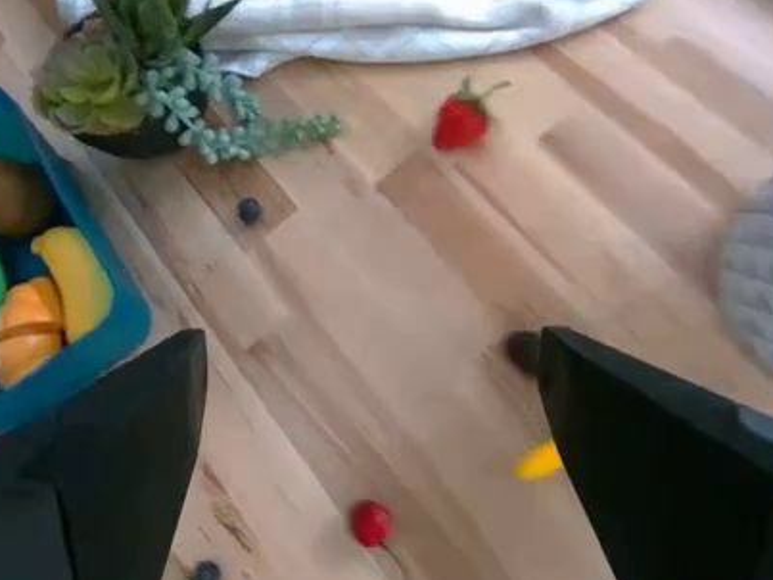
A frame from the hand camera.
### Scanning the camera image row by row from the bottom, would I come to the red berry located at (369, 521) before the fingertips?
Yes.

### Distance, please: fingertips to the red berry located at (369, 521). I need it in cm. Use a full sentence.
Right now, the red berry located at (369, 521) is 23.7 centimeters from the gripper tips.

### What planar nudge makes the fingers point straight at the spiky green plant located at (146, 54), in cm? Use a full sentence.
To line the gripper up with the spiky green plant located at (146, 54), it should move 11.2 centimeters left and 3.5 centimeters up.

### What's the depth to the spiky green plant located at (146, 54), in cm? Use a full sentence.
The spiky green plant located at (146, 54) is at a depth of 35.4 centimeters.

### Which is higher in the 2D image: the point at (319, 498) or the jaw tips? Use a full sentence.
The jaw tips are higher in the 2D image.

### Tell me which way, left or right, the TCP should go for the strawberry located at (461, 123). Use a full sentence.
In this image, the strawberry located at (461, 123) sits on the gripper's right.

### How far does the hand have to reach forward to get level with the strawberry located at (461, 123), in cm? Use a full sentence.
The axial distance from the jaws to the strawberry located at (461, 123) is 27.4 centimeters.

